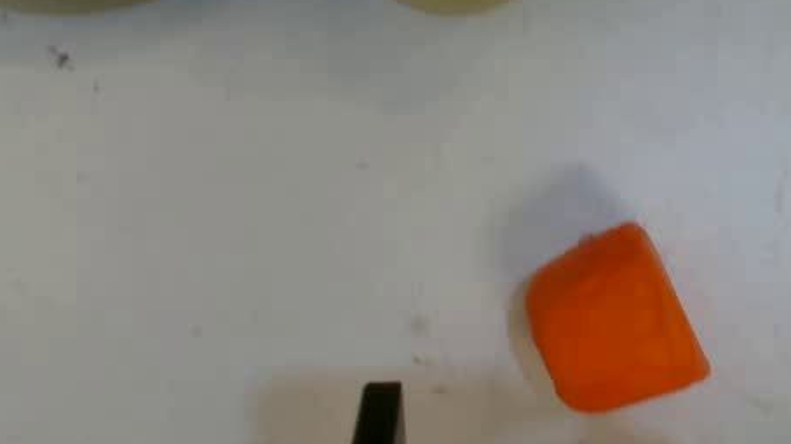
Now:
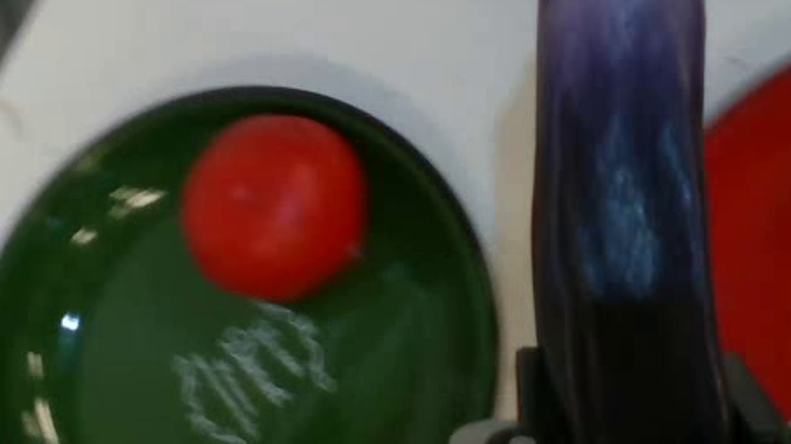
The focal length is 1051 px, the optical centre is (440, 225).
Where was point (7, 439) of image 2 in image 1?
out of view
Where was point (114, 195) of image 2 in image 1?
out of view
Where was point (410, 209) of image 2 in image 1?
out of view
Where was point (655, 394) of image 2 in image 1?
out of view
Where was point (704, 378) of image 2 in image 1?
moved
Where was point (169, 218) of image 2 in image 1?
out of view
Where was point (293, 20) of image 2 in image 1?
out of view
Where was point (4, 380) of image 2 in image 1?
out of view
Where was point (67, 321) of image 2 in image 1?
out of view
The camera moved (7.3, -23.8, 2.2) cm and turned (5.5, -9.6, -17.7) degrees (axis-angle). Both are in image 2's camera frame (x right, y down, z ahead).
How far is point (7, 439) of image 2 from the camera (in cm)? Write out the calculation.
Match in image 1: out of view, so can't triangulate
Depth by eye: about 43.8 cm
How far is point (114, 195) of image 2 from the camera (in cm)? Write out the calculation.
Match in image 1: out of view, so can't triangulate
Depth by eye: about 45.7 cm
